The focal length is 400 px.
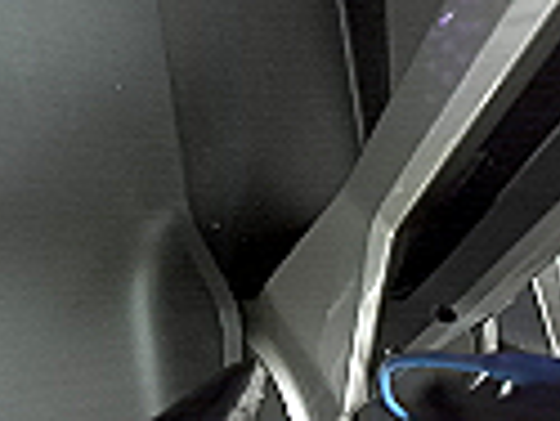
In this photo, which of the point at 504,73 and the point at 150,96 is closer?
the point at 504,73

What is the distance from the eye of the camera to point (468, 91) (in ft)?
0.436

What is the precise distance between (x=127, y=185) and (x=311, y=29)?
0.208m

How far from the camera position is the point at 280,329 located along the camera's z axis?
0.680 feet

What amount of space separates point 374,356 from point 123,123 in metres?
0.174

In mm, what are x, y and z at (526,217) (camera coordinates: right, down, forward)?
(81, 2, 127)

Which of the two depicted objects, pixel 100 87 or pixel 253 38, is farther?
pixel 253 38

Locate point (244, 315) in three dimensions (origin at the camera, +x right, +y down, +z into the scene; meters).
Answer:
(-0.020, 0.059, 0.226)

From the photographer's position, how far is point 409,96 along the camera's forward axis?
14.8 centimetres

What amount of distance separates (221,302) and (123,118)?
110mm

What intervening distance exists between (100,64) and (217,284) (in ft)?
0.419

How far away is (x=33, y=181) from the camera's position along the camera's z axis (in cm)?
19.7

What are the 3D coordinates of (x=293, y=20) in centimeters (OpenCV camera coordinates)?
(1.1, -15.2, 32.4)

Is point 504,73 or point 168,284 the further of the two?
point 168,284

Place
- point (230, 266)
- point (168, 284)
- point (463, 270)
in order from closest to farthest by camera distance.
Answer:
point (463, 270), point (168, 284), point (230, 266)

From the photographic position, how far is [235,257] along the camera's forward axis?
28.8 centimetres

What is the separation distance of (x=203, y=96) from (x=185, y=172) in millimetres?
54

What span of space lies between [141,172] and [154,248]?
43 mm

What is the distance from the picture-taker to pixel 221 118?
0.283 meters

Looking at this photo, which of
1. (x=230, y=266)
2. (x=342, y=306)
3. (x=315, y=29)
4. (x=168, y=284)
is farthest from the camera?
(x=315, y=29)

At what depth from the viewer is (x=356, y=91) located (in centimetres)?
35.9

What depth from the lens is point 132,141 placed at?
0.730ft

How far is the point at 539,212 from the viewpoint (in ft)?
0.406
